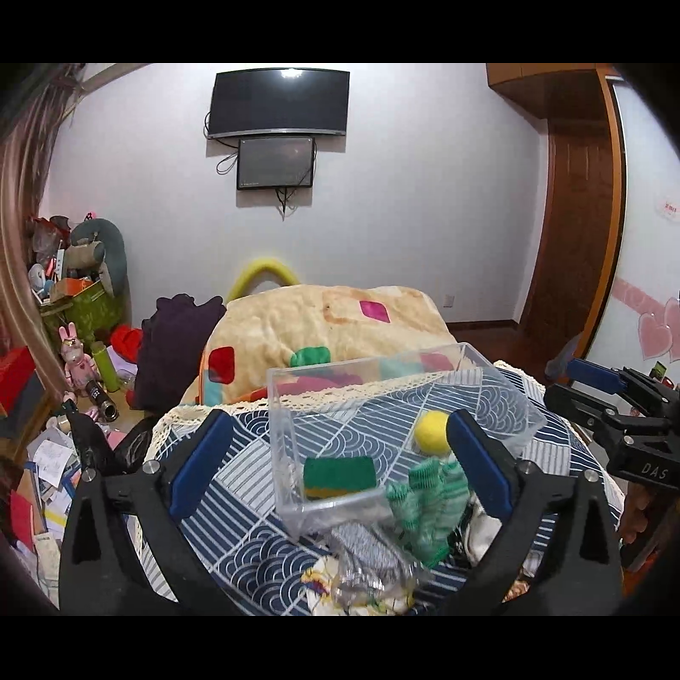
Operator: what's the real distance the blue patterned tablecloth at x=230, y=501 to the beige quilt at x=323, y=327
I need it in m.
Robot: 0.50 m
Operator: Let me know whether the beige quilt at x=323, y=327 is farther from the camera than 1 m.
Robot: no
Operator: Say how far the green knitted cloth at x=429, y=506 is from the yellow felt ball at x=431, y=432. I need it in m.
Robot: 0.11 m
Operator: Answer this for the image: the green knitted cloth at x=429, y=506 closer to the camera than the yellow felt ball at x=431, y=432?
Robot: yes
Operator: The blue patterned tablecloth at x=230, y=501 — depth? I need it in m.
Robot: 0.20 m
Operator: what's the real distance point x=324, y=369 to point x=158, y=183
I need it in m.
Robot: 1.51 m
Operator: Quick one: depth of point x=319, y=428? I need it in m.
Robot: 0.29 m
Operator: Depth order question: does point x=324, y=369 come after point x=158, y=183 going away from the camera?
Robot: no
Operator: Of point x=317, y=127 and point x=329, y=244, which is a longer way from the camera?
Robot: point x=329, y=244
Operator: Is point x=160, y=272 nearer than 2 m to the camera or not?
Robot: yes
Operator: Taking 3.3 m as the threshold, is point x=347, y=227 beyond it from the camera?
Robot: no
